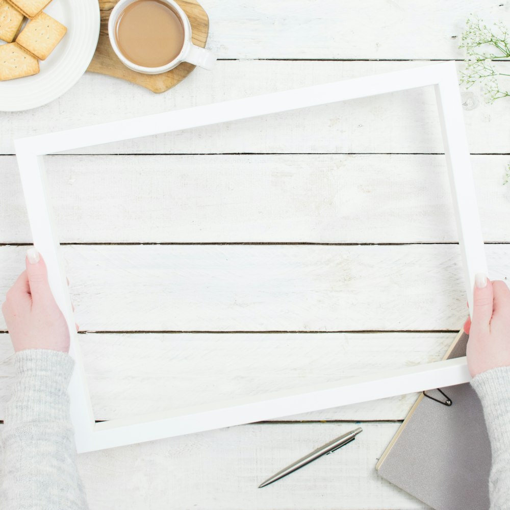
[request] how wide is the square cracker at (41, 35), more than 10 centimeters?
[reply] No
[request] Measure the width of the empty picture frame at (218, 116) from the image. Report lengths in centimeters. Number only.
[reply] 45.1
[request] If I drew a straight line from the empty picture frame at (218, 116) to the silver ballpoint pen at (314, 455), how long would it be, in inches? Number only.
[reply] 15.4
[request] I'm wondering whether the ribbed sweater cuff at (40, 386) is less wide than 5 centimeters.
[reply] No
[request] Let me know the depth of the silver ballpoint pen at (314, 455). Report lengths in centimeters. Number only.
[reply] 80.3
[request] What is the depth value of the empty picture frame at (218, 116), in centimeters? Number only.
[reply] 72.7
